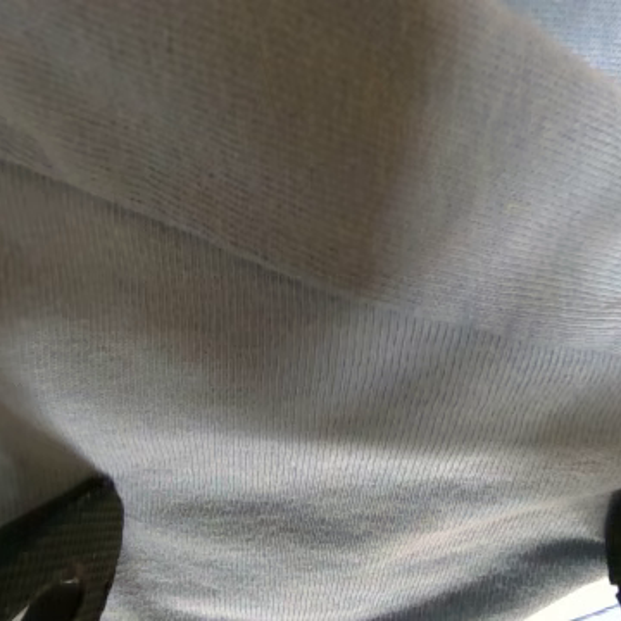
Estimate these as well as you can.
the fabric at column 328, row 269 relative to gripper: Left by 4 millimeters, up by 44 millimeters, back by 0 millimeters.
